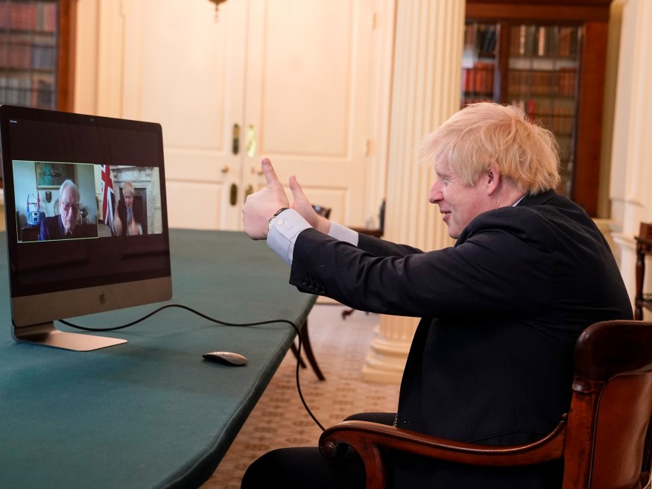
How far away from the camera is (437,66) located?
423cm

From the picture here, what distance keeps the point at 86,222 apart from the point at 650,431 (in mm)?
1235

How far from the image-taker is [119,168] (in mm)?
1830

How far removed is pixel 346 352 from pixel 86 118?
3555 mm

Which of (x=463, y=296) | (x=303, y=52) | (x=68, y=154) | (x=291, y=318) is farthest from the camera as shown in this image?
(x=303, y=52)

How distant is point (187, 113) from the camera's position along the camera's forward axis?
673 cm

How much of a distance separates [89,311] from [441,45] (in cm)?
297

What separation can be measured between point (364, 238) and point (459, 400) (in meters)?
0.67

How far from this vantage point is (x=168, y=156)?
6829 millimetres

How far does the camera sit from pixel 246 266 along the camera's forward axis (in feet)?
10.2

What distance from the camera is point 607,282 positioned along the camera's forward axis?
148 centimetres

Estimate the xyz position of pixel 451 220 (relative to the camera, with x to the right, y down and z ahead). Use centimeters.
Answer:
(26, -5, 166)

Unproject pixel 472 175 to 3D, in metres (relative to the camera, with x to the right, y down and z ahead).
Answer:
(0.28, -0.13, 1.57)

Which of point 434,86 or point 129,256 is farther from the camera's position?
point 434,86

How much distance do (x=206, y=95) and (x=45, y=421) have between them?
18.8 ft

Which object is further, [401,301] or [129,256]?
[129,256]

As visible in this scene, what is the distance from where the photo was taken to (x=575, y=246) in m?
1.43

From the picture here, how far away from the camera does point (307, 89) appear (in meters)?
6.62

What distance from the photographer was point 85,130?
5.73ft

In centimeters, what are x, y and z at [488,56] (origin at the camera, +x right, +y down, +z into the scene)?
(129, -149, 641)

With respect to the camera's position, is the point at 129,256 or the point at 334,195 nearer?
the point at 129,256

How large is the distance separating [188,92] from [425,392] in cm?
558

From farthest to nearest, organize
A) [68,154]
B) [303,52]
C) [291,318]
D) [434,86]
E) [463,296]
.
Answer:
1. [303,52]
2. [434,86]
3. [291,318]
4. [68,154]
5. [463,296]
